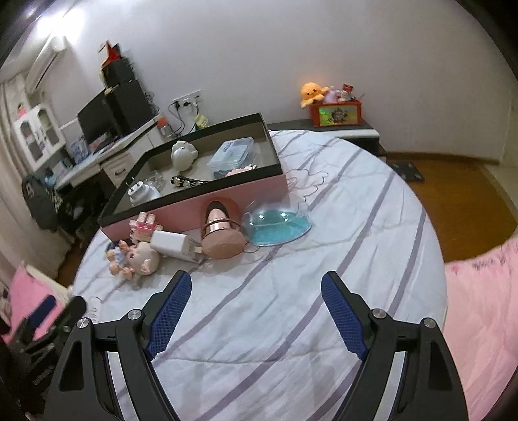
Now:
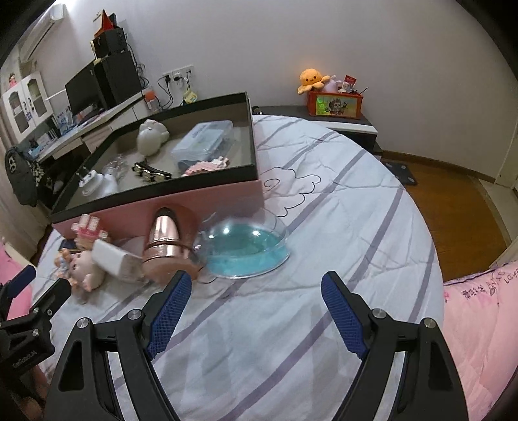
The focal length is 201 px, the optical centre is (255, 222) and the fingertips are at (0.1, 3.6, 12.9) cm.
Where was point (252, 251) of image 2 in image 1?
[284, 226]
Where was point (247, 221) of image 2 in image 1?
[278, 206]
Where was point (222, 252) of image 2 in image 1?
[261, 229]
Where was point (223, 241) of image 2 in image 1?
[261, 222]
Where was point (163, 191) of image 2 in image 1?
[211, 189]
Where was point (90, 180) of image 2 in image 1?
[138, 189]
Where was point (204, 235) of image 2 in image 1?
[247, 217]
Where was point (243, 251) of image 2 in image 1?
[277, 227]
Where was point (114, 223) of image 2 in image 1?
[167, 219]
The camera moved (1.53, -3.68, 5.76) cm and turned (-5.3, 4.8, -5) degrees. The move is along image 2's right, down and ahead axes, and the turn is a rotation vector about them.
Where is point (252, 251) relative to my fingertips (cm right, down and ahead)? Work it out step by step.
Same point in image 1: (284, 226)
Lens distortion: small
With the camera's turn undone = (284, 226) rotated by (5.3, -4.8, 5) degrees = (267, 209)
Parallax in y = 209 − 251 = -42 px
Pixels from centre = 209 − 222 = -13 px
Depth = (focal length × move down − pixels from centre × move ahead) / parallax = (201 × (-3.68) − (-13) × 5.76) / (-42) = (-739.68 − (-74.88)) / (-42) = -664.8 / (-42) = 15.8 cm
Right of the camera = (x − centre x) × depth / focal length = (252 − 255) × 15.8 / 201 = -0.2 cm
Down from the camera = (y − centre y) × depth / focal length = (251 − 222) × 15.8 / 201 = 2.3 cm
From the fingertips = (right, down, depth) − fingertips = (-0.2, 2.3, 15.8) − (0.1, 3.6, 12.9) = (-0.3, -1.3, 2.9) cm
Would closing now pinch that exact spot? no
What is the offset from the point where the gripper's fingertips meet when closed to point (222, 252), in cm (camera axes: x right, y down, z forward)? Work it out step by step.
Same point in image 1: (261, 229)
Lens distortion: small
With the camera's turn undone = (261, 229) rotated by (5.3, -4.8, 5) degrees = (244, 210)
Parallax in y = 210 − 252 = -42 px
Pixels from centre = 210 − 222 = -12 px
Depth = (focal length × move down − pixels from centre × move ahead) / parallax = (201 × (-3.68) − (-12) × 5.76) / (-42) = (-739.68 − (-69.12)) / (-42) = -670.56 / (-42) = 16.0 cm
Right of the camera = (x − centre x) × depth / focal length = (222 − 255) × 16.0 / 201 = -2.6 cm
Down from the camera = (y − centre y) × depth / focal length = (252 − 222) × 16.0 / 201 = 2.4 cm
From the fingertips = (right, down, depth) − fingertips = (-2.6, 2.4, 16.0) − (0.1, 3.6, 12.9) = (-2.7, -1.2, 3.1) cm
Would closing now pinch that exact spot? no
